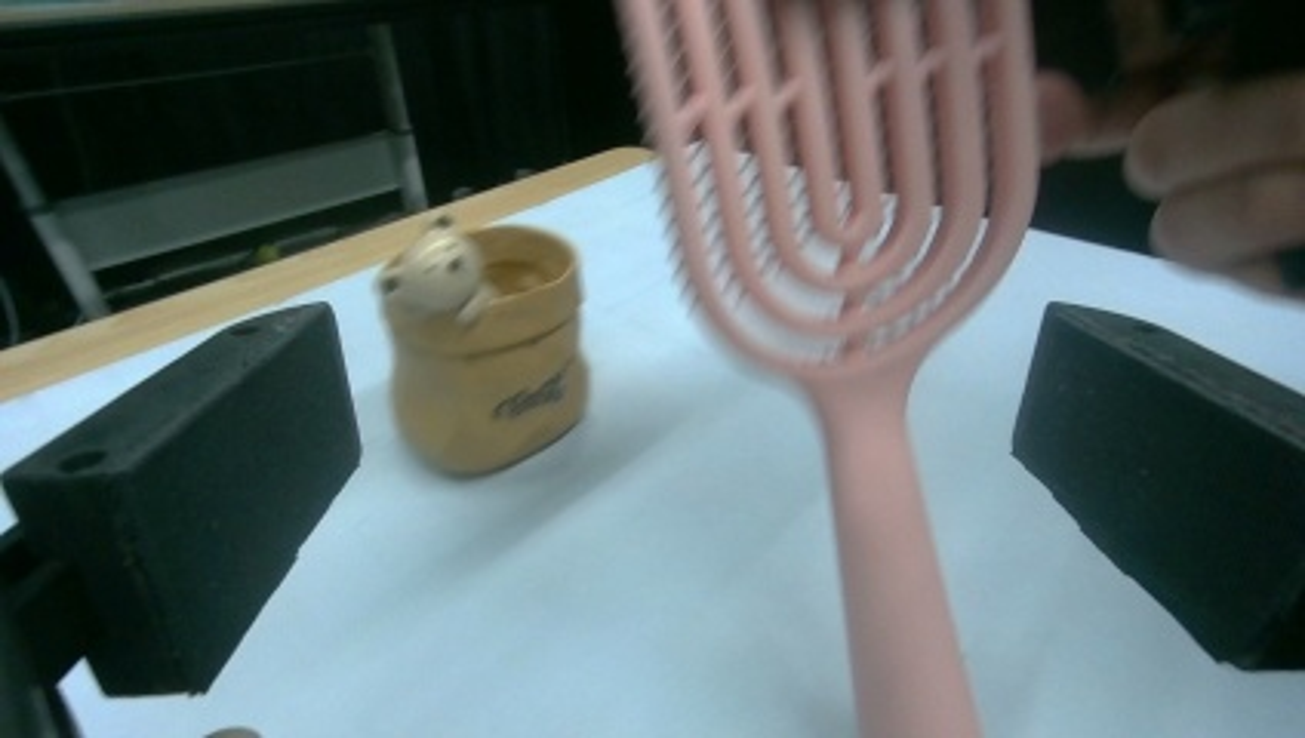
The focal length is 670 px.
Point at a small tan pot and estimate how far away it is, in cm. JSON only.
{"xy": [490, 376], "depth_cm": 24.8}
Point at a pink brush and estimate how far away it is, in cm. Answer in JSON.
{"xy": [841, 109], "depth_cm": 12.3}
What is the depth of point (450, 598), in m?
0.23
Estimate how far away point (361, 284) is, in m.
0.41
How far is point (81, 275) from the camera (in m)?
1.34
